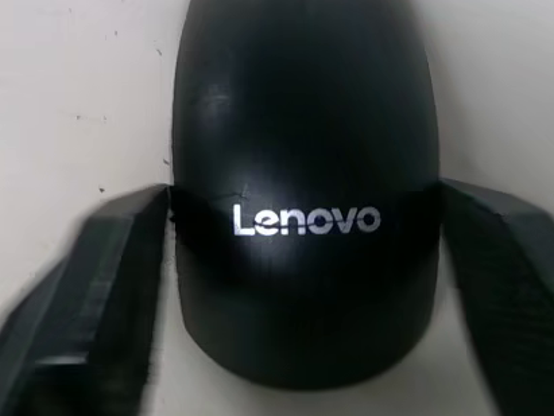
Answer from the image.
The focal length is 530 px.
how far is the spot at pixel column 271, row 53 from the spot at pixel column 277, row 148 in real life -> About 2.2 cm
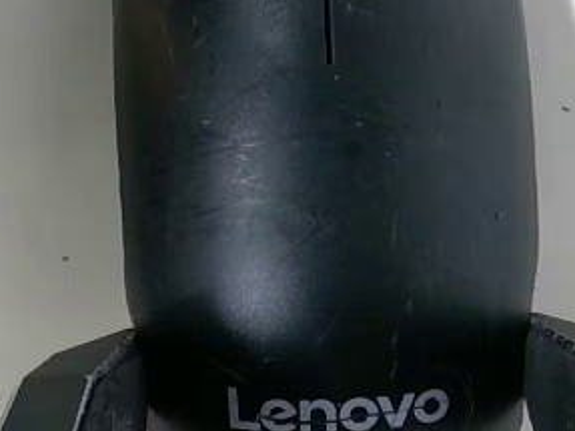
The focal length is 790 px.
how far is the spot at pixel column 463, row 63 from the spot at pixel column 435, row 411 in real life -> About 4.2 cm
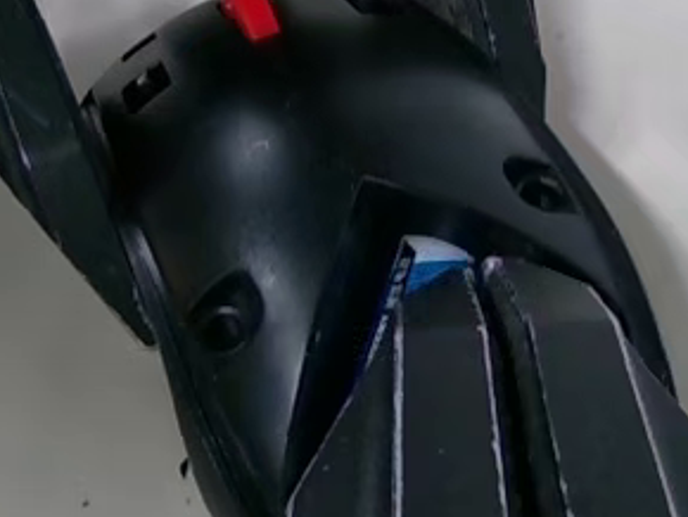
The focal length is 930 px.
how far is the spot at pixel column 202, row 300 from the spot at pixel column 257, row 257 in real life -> About 0.8 cm
